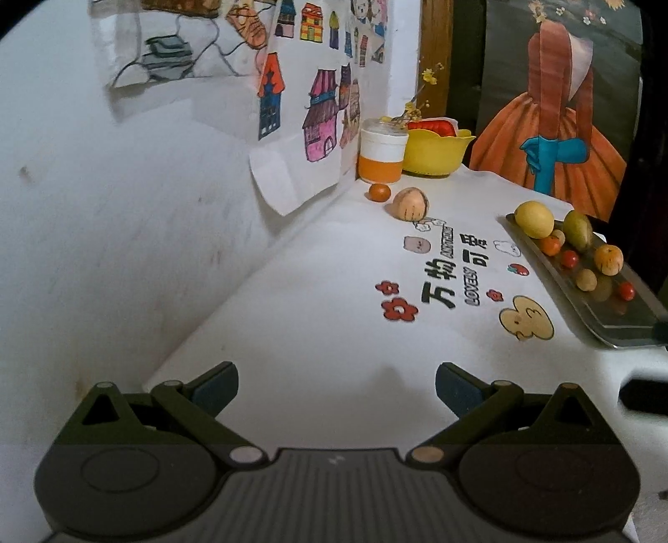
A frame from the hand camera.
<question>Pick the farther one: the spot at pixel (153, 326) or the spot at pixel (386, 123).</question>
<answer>Depth comparison of the spot at pixel (153, 326) and the spot at pixel (386, 123): the farther is the spot at pixel (386, 123).</answer>
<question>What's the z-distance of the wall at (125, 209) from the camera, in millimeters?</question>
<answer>The wall at (125, 209) appears at a camera distance of 137 mm.</answer>
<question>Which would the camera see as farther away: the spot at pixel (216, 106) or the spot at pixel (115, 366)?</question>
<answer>In terms of distance to the camera, between the spot at pixel (216, 106) and the spot at pixel (115, 366) the larger belongs to the spot at pixel (216, 106).</answer>
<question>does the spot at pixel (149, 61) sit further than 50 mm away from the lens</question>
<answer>yes</answer>
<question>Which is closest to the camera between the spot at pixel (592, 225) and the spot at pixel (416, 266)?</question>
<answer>The spot at pixel (592, 225) and the spot at pixel (416, 266) differ in depth, and the closer of them is the spot at pixel (416, 266).</answer>
